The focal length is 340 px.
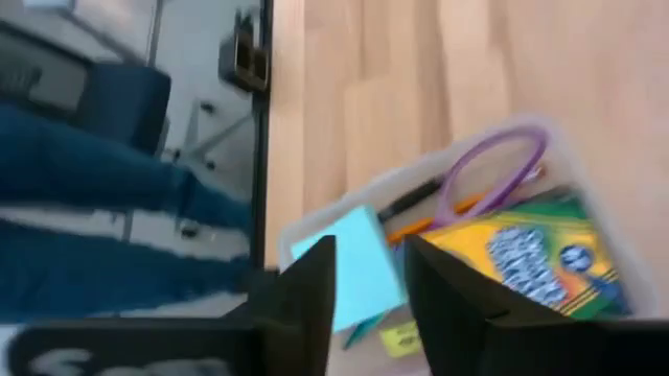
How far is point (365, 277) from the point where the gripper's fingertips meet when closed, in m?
0.150

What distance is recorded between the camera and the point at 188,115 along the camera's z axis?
1.785 m

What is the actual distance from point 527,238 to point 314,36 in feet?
0.925

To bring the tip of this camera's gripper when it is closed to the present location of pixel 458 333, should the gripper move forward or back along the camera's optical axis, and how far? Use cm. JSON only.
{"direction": "back", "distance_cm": 4.1}

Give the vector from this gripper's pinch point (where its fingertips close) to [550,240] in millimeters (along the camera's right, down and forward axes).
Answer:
(108, 9, 76)

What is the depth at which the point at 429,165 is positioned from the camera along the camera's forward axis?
0.816 ft

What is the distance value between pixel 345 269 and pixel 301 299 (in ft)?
0.661

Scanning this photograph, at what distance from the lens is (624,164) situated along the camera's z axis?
0.679 ft

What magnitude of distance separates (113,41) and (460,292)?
144.4 centimetres

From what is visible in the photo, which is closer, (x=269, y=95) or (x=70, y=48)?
(x=269, y=95)

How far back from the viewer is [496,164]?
23.7 centimetres

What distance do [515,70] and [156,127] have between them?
3.652 ft

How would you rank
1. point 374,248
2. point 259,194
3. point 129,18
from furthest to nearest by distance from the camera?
point 129,18 > point 259,194 > point 374,248

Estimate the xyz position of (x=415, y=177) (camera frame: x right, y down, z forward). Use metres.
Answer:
(0.060, -0.010, 0.254)

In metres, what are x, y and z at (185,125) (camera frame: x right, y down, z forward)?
(-0.792, -0.342, 1.771)

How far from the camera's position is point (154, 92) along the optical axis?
1060mm

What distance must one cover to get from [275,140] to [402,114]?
137 millimetres

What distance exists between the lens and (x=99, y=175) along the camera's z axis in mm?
743

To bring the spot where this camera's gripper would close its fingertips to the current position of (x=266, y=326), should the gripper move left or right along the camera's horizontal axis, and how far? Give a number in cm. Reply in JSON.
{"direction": "left", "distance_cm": 1.8}

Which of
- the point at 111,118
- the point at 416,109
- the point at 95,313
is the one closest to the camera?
the point at 416,109

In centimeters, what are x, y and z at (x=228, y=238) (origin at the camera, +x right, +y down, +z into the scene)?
(-47.3, 21.0, 148.4)

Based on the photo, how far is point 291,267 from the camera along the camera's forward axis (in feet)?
0.262

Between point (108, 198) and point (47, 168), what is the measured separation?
134 millimetres

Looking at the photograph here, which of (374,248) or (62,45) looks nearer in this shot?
(374,248)

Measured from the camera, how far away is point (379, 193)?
0.872 ft

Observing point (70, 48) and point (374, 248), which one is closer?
point (374, 248)

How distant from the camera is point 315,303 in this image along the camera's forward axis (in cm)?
6.6
